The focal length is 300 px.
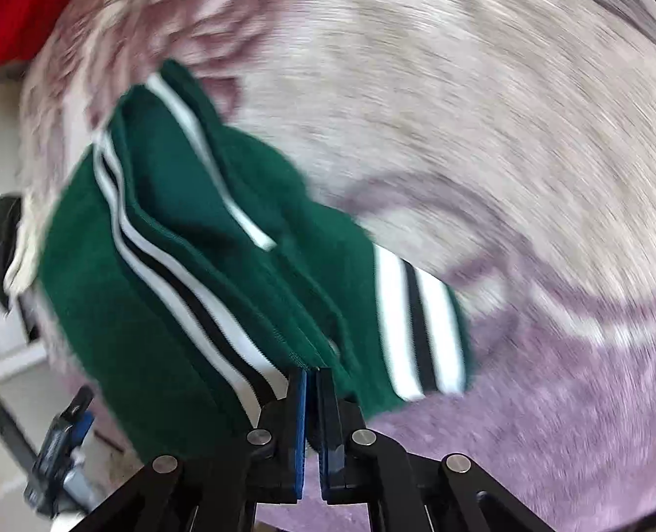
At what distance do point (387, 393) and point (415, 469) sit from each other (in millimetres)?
83

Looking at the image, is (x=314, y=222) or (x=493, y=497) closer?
(x=493, y=497)

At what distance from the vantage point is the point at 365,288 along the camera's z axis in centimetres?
14.7

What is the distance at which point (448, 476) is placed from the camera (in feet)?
0.174

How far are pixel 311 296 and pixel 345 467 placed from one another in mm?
87

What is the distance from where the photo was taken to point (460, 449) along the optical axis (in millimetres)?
151

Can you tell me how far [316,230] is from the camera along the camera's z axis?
15.1cm

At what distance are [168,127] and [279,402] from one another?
0.172 m

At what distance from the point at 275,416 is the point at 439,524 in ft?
0.184

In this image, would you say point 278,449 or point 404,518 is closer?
point 404,518

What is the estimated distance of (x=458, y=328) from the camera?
0.485 feet

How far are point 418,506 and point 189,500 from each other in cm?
5.3

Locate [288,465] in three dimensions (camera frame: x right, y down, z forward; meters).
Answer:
(-0.009, 0.048, 0.060)

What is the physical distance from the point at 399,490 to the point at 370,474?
0.039 feet

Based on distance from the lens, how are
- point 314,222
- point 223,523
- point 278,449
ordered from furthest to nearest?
1. point 314,222
2. point 278,449
3. point 223,523

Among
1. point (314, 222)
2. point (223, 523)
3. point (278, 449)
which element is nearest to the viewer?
point (223, 523)

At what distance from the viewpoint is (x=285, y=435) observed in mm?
71

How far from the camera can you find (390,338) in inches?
5.65

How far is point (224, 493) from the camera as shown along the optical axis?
4.7cm

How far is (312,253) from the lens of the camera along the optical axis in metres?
0.149

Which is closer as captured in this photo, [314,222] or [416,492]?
[416,492]

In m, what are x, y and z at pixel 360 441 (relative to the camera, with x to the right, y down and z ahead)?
(0.009, 0.044, 0.067)

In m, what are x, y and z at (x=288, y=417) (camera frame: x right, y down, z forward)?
(-0.011, 0.043, 0.078)
